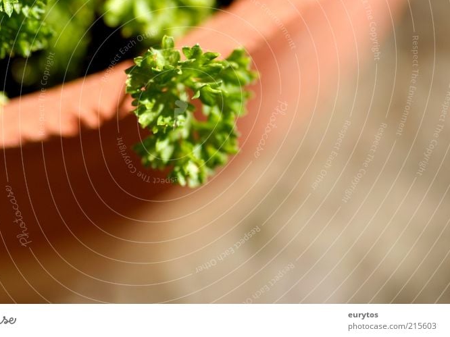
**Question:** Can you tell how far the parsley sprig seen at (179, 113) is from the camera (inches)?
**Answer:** roughly 9.4 in

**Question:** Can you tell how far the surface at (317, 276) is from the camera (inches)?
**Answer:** roughly 12.5 in

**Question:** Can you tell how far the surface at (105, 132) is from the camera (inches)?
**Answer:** roughly 10.0 in

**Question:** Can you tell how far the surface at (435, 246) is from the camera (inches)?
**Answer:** roughly 12.6 in

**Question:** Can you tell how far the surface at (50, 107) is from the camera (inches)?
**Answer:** roughly 10.0 in

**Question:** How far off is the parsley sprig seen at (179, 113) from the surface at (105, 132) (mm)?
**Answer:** roughly 29 mm

